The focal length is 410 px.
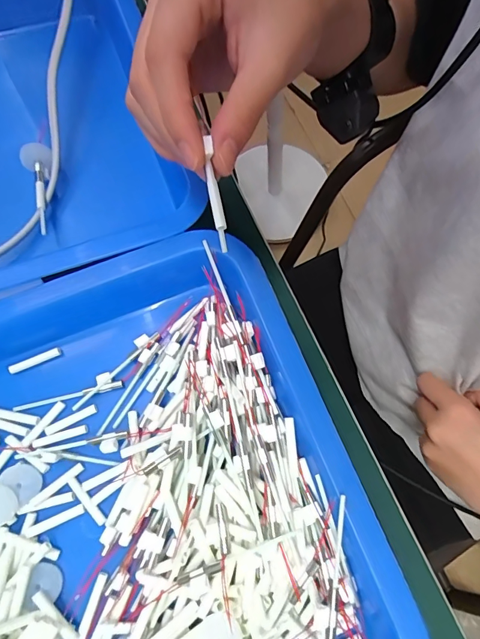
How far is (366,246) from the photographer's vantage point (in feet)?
1.38

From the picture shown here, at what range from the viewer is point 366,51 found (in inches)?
11.28

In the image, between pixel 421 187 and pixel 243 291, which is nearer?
pixel 243 291

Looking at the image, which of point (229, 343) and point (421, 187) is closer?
point (229, 343)

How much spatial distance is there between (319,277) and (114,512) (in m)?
0.43

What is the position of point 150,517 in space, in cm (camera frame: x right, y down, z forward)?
(-4.6, 10.6, 22.0)

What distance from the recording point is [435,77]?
298 mm

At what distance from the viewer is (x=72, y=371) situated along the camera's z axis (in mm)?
254

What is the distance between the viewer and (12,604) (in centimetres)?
20.5

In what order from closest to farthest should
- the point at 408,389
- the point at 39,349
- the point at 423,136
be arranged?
1. the point at 39,349
2. the point at 423,136
3. the point at 408,389

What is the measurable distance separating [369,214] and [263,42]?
0.25 metres

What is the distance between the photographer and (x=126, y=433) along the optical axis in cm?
23.3

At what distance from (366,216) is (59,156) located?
27.6cm

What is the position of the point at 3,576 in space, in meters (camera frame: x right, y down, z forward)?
(-0.118, 0.131, 0.213)

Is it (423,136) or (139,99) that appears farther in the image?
(423,136)

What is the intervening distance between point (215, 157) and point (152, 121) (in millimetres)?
38

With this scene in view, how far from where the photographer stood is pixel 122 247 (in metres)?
0.25

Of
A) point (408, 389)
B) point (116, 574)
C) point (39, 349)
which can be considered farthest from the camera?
point (408, 389)

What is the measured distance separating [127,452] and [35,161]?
7.99 inches

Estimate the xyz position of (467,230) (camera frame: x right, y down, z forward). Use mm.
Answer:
(148, -57, 259)

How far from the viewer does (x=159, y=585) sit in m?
0.20

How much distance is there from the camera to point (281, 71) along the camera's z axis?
0.19 m
